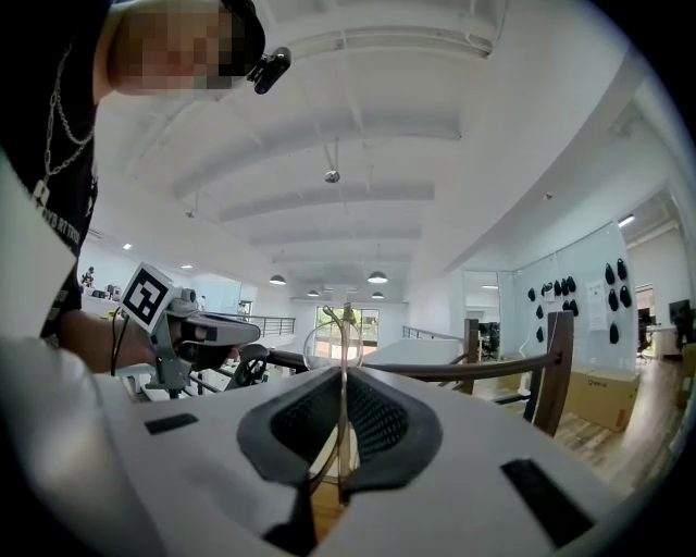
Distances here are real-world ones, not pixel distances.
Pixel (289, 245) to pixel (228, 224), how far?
Somewhere around 1.96 m.
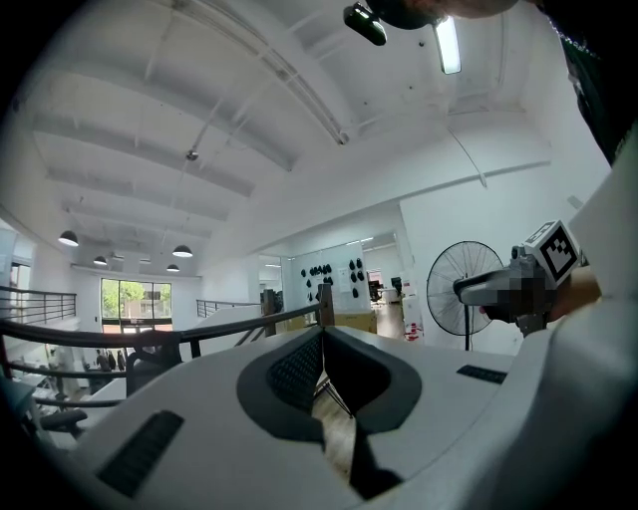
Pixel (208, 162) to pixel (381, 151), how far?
Somewhere around 3.06 m.
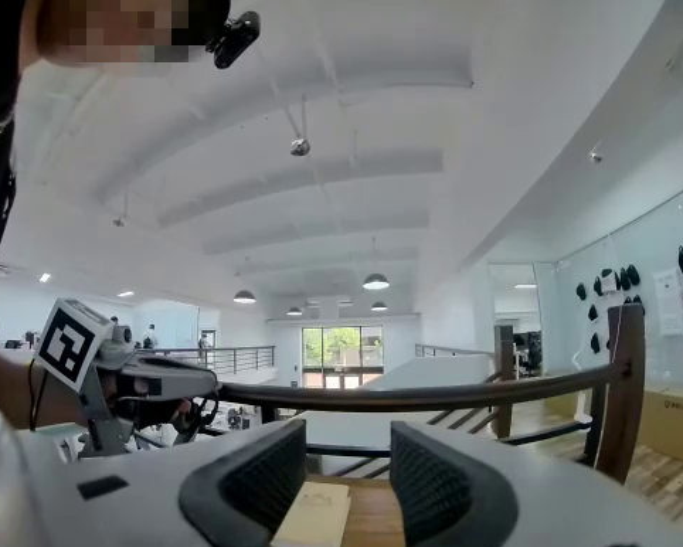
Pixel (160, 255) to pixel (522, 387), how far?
Somewhere around 6.47 m.
